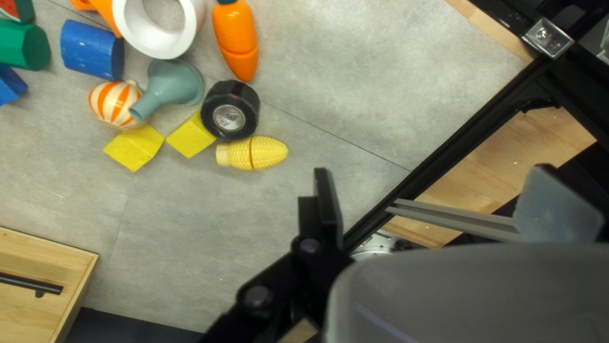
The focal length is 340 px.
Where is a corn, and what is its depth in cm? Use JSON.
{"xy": [254, 153], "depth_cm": 36.7}
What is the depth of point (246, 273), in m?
0.608
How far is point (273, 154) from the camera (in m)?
0.372
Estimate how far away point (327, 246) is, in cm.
10.5
